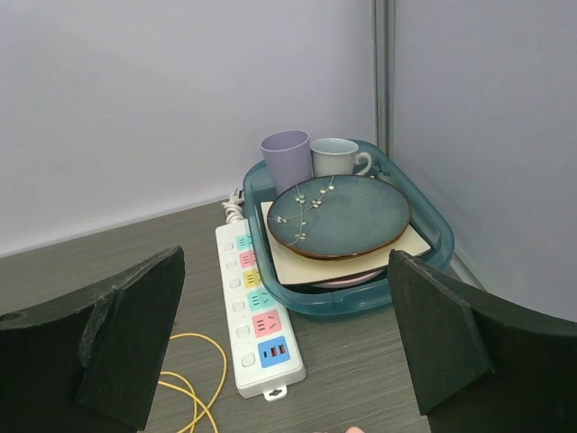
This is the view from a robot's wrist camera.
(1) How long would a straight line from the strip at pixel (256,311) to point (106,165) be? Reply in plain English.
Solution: Just about 17.6 inches.
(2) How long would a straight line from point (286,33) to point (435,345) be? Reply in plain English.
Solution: Just about 24.8 inches.
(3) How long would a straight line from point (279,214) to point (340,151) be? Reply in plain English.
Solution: Just about 7.4 inches.
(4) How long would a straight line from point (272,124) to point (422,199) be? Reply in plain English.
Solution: Just about 13.4 inches.
